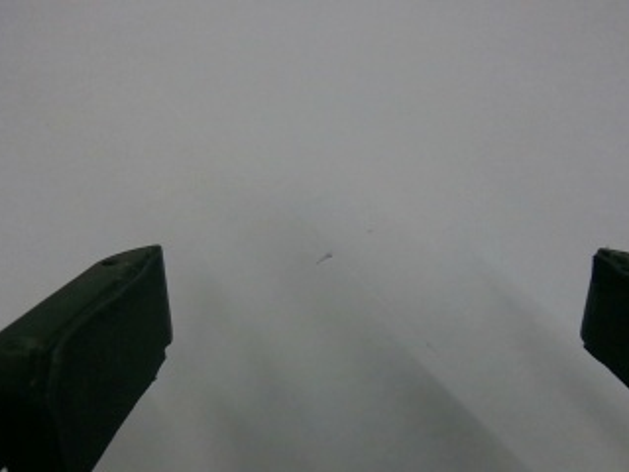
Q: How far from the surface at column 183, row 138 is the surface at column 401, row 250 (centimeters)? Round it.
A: 9 centimeters
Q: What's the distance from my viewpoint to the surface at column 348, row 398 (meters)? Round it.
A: 0.12 meters
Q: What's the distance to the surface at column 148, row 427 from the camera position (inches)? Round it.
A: 4 inches
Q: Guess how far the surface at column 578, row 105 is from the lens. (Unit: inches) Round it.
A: 8 inches
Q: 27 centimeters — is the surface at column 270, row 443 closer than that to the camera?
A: yes
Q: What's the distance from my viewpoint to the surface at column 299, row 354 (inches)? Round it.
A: 5 inches
